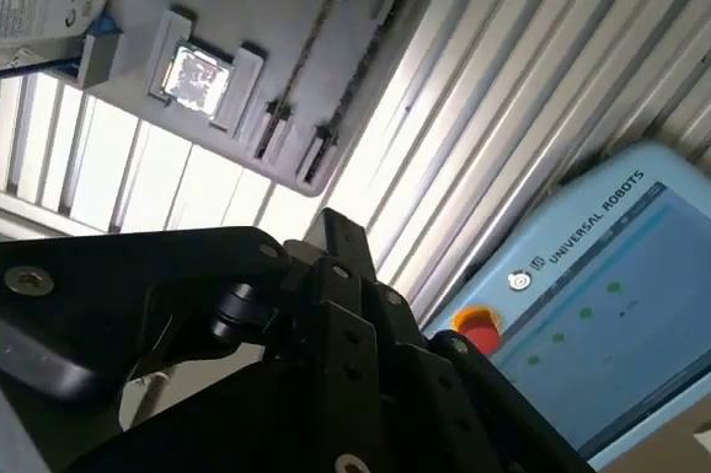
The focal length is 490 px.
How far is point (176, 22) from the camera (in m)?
0.291
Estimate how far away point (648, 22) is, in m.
0.299
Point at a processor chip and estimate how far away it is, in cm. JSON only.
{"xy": [198, 76], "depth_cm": 30.3}
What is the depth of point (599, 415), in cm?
41.9
